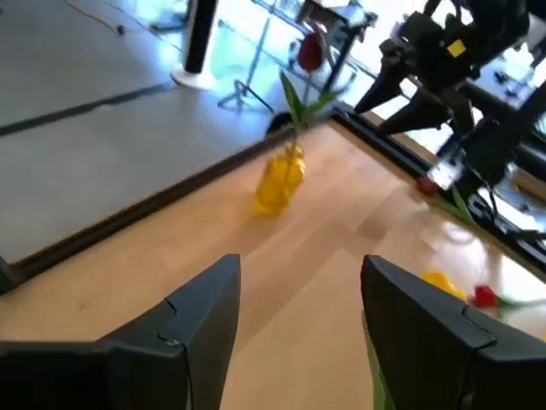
| the point at <201, 18> depth | 2.11 m |
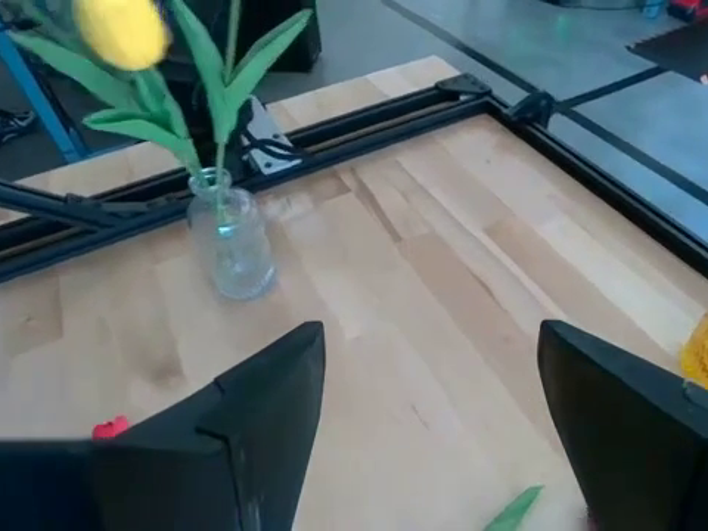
| the point at <120, 205> depth | 0.55 m |
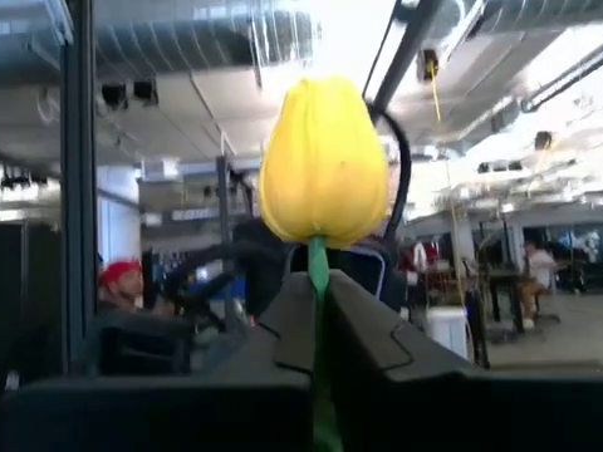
| the point at <560, 278> depth | 5.23 m |
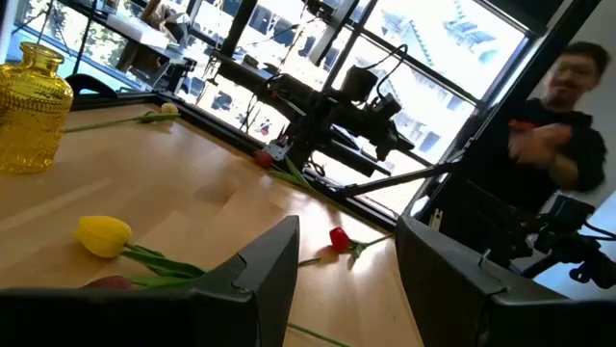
| the point at <178, 278> depth | 0.31 m |
